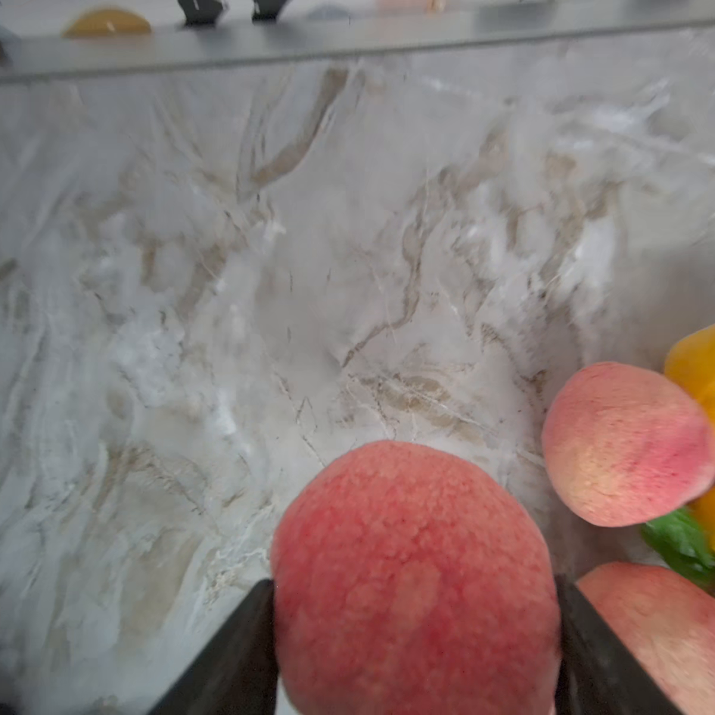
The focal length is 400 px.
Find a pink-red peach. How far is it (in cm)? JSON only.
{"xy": [419, 614], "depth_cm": 7.5}
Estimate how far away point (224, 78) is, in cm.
22.8
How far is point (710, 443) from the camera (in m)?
0.162
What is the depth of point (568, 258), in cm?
23.1
